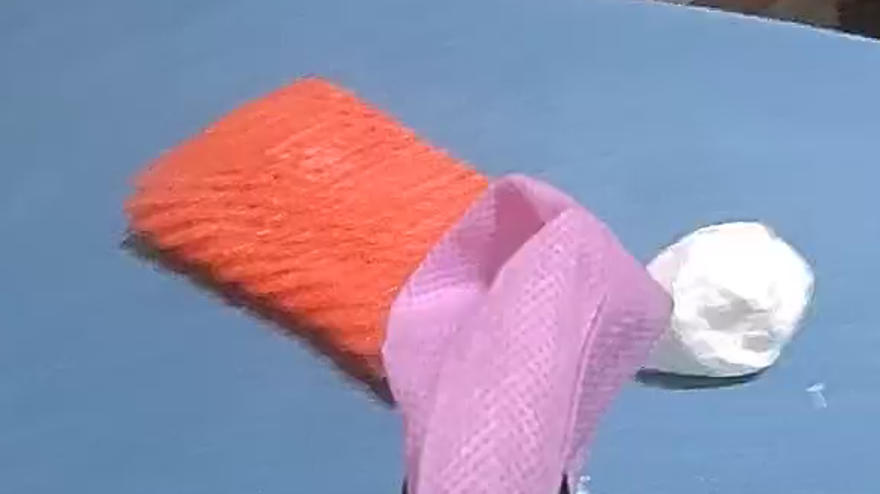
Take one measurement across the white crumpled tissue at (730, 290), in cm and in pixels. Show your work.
Actual span ≈ 5.0 cm
Edges: (725, 379), (734, 222)
Apparent span = √((734 - 725)² + (379 - 222)²) = 157 px
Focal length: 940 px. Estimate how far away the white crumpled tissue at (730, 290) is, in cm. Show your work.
Depth = focal length · actual span / apparent span = 940 · 5.0 / 157 = 29.9 cm
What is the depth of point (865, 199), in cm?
37.8
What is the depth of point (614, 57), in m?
0.443
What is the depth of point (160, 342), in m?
0.301
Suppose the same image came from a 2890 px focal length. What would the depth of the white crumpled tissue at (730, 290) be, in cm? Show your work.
Depth = focal length · actual span / apparent span = 2890 · 5.0 / 157 = 92.0 cm
